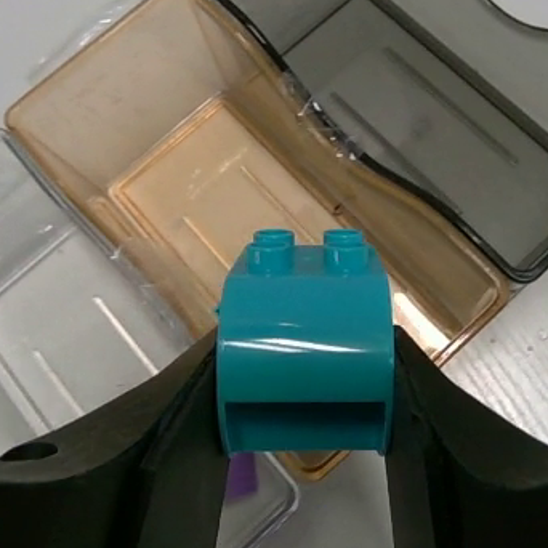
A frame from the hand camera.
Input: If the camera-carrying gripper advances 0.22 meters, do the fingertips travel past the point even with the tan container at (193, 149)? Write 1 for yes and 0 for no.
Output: 1
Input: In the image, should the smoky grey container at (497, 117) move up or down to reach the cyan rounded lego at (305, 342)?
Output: Down
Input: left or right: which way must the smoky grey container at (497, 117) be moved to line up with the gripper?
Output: Left
